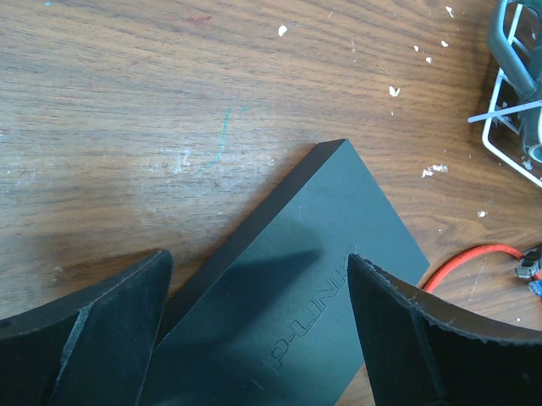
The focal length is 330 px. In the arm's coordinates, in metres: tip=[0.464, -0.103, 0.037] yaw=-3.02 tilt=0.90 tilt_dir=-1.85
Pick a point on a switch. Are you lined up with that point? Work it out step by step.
Switch: at (296, 314)
Where the gripper would land if lowered vertically: (258, 260)
Offset right in the picture ≈ 0.020 m
Offset up in the picture ≈ -0.028 m
Picture right, in the arm's axes = (cos(yaw), sin(yaw)) = (cos(-3.02), sin(-3.02)) = (-0.993, -0.121)
Picture up, in the arm's axes = (-sin(yaw), cos(yaw)) = (0.121, -0.993)
Move = offset right · picture right + offset up · picture up = 0.020 · (-0.993, -0.121) + (-0.028) · (0.121, -0.993) = (-0.023, 0.025) m
New position = tip + move = (0.464, -0.103) + (-0.023, 0.025) = (0.441, -0.078) m
Length of the move = √((-0.023)² + 0.025²) = 0.034 m
Lined up (within 0.02 m)? 0.034 ≥ 0.02, so no
